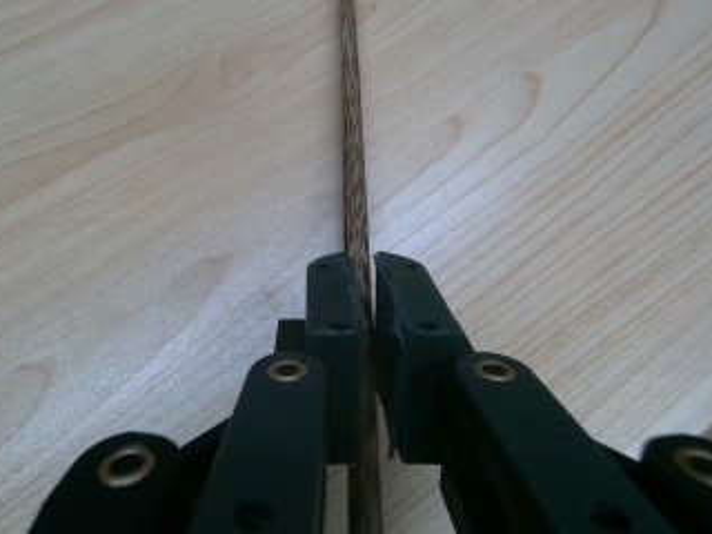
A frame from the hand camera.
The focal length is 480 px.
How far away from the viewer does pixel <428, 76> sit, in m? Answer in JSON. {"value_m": 0.160}
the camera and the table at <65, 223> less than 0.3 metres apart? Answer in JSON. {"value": true}
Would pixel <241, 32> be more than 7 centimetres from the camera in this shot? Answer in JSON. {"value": true}
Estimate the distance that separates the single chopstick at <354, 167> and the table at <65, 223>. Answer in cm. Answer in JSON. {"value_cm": 8.2}
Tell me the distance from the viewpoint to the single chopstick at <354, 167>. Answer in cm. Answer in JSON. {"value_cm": 13.8}
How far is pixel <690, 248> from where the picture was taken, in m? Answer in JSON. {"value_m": 0.139}
